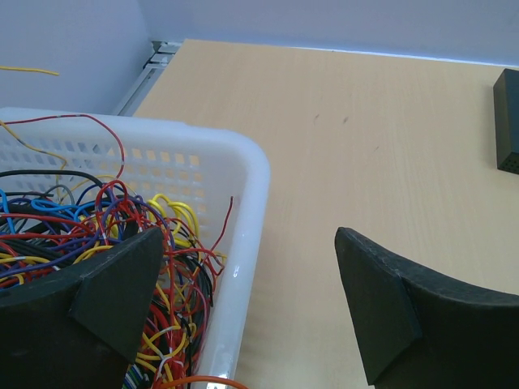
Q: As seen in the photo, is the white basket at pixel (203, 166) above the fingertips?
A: yes
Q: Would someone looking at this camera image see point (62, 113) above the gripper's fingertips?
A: yes
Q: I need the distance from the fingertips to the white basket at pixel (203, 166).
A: 7.4 centimetres
